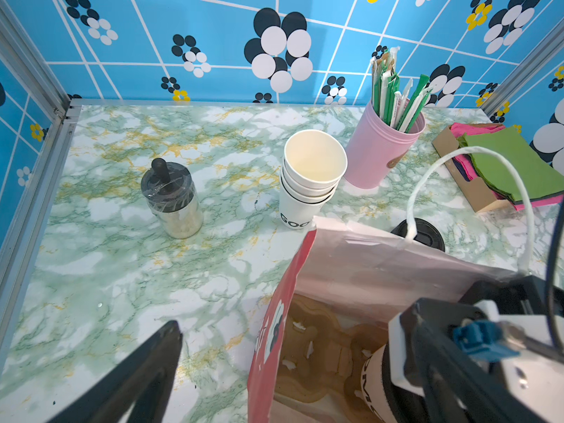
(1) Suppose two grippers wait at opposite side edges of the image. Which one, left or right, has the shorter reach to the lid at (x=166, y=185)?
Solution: Left.
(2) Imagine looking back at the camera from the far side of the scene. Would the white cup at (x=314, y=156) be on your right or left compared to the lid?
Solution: Left.
